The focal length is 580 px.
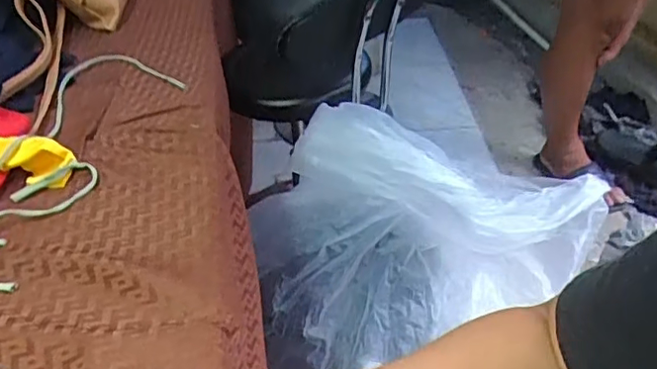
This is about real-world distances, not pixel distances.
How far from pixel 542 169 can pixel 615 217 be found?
35.4cm

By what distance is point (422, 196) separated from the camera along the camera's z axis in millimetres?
924

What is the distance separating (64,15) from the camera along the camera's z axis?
892 mm

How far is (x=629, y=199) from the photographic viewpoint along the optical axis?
158.0 centimetres

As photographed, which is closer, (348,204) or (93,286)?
(93,286)

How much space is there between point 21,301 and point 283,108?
2.388ft

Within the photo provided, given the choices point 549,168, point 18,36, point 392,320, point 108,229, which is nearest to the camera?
point 108,229

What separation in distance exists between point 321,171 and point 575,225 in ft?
1.516

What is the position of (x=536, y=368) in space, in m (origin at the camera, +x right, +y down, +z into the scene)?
(0.102, 0.091, 0.284)

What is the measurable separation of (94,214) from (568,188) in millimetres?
856

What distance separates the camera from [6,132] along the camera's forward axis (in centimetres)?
62.3

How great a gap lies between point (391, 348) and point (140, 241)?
528 millimetres

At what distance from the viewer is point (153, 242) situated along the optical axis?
0.535 m

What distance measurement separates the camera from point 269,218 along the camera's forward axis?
100.0cm

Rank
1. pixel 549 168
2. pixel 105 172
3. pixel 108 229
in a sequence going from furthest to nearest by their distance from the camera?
1. pixel 549 168
2. pixel 105 172
3. pixel 108 229

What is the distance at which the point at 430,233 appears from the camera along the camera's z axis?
1.001 metres

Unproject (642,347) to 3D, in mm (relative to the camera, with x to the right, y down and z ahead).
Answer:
(131, 68, 242)

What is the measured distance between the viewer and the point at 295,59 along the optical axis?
3.641 feet

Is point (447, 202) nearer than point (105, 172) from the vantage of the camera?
No

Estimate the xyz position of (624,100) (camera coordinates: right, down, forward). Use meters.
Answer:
(0.986, -0.279, 1.927)

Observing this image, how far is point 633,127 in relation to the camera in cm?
190.8

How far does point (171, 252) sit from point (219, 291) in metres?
0.065
